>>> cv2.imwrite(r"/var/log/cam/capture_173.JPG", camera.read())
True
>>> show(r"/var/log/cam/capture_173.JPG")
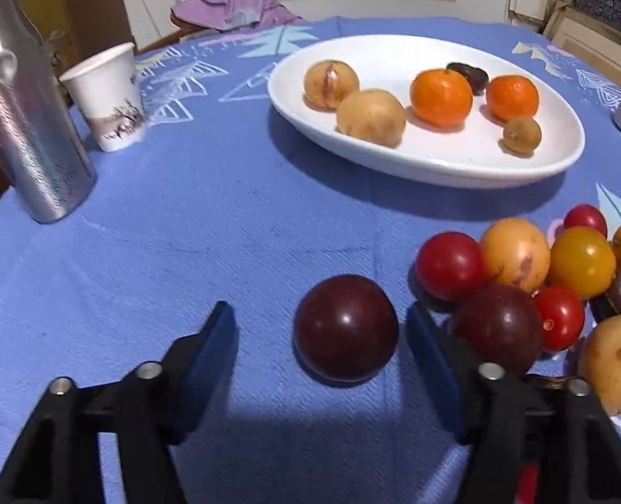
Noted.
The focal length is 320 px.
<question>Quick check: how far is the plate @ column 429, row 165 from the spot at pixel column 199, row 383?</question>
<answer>Roughly 0.133 m in a straight line.</answer>
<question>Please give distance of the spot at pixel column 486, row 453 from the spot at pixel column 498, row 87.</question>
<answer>About 0.253 m, straight-line.</answer>
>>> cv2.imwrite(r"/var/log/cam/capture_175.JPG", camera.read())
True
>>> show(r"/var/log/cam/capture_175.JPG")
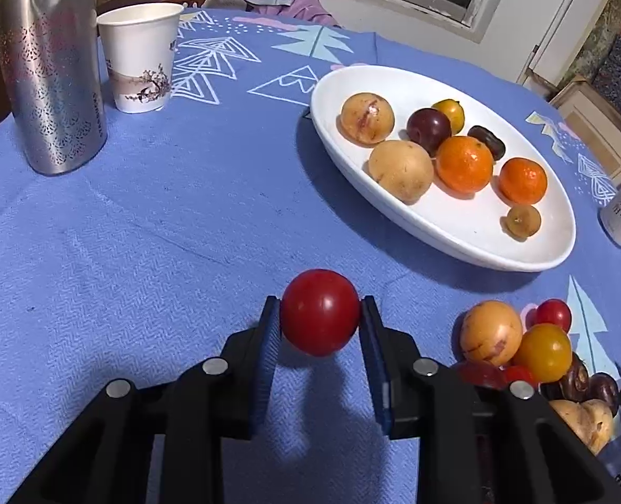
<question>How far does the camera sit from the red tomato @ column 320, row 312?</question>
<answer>The red tomato @ column 320, row 312 sits about 0.112 m away.</answer>
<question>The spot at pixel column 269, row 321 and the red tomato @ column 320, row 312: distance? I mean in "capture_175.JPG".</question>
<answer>Roughly 0.018 m in a straight line.</answer>
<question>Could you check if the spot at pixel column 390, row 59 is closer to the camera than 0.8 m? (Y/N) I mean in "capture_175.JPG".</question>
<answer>Y</answer>
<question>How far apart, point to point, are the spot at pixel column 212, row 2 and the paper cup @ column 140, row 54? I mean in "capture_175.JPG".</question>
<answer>It comes to 1.087 m.</answer>
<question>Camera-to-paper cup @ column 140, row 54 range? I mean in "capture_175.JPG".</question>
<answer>Around 0.184 m.</answer>
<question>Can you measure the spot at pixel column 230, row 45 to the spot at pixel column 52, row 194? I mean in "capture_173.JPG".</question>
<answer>It's about 0.333 m.</answer>
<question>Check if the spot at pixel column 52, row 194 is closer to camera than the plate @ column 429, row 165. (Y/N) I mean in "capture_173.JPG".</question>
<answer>N</answer>
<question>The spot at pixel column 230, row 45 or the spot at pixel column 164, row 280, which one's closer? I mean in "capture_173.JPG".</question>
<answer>The spot at pixel column 164, row 280 is nearer the lens.</answer>
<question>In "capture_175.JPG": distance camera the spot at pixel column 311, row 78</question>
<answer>Its depth is about 0.311 m.</answer>
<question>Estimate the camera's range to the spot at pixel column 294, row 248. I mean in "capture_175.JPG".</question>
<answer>That's 0.186 m.</answer>
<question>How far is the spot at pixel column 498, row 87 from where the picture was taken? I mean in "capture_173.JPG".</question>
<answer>It's 0.198 m away.</answer>
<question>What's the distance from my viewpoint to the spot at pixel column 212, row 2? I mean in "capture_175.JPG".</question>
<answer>0.900 m from the camera.</answer>
